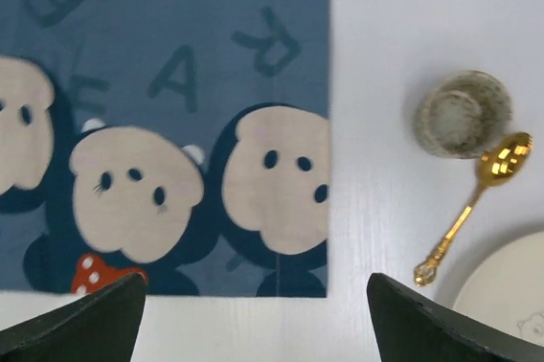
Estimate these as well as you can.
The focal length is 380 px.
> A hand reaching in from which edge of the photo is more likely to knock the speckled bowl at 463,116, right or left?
Right
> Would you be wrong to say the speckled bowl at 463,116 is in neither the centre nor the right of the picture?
Yes
